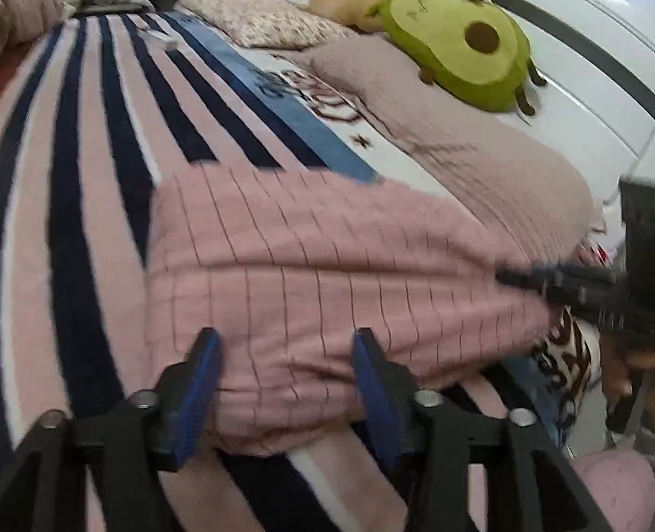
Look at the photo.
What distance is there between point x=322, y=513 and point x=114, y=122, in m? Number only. 0.41
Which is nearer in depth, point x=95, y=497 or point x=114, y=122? point x=95, y=497
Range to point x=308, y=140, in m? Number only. 0.41
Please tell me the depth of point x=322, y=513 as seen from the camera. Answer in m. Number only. 0.14
